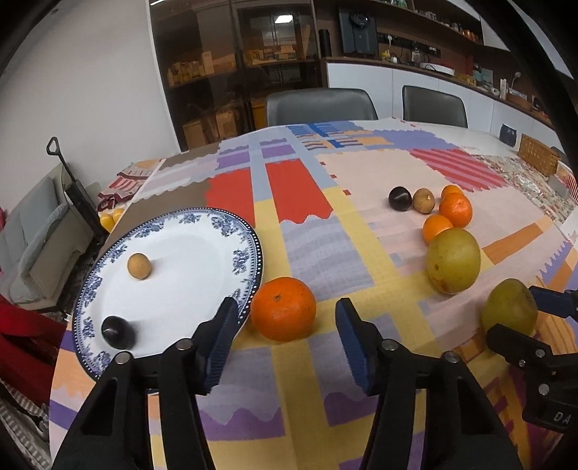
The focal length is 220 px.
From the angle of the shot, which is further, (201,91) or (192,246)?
(201,91)

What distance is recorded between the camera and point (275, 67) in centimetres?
93.9

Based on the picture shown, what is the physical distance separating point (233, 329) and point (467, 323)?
165 mm

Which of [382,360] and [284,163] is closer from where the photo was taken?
[382,360]

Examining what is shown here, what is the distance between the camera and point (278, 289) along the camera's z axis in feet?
0.422

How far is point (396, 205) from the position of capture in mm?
218

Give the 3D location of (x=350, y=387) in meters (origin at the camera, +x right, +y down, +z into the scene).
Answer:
(0.038, 0.084, 0.109)

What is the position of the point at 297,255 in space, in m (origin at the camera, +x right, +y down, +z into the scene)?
(0.009, 0.009, 0.193)

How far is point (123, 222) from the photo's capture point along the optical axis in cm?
28.8

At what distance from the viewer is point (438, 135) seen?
0.453m

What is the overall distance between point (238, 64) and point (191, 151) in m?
0.720

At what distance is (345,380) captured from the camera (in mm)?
112

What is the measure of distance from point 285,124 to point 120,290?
0.592 meters

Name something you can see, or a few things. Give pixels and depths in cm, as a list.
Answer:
- counter (318, 253): 19.2 cm
- small tan fruit (139, 266): 17.9 cm
- dark plum (117, 332): 12.3 cm
- orange (283, 308): 12.2 cm

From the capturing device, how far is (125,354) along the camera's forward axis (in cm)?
6.1

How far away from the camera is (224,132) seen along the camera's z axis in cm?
113.7

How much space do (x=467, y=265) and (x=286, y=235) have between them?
162 mm

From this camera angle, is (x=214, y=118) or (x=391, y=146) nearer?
(x=391, y=146)
